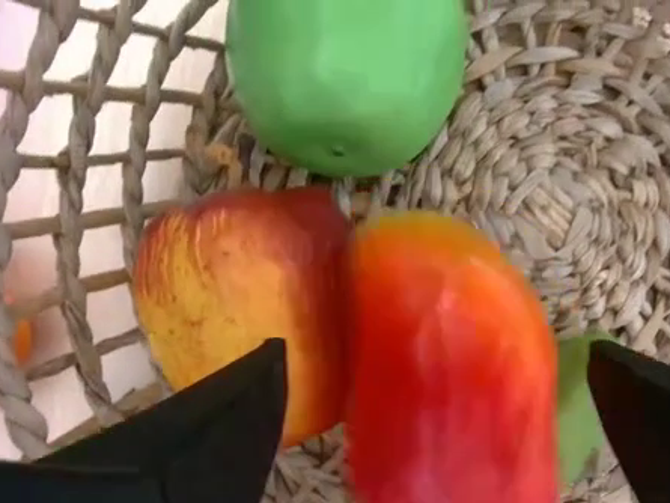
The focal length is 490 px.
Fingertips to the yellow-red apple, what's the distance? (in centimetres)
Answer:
6.1
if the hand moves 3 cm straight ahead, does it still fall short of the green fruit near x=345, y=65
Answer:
Yes
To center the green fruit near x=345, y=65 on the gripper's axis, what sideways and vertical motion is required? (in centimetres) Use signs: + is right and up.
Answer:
[-2.6, 6.2]
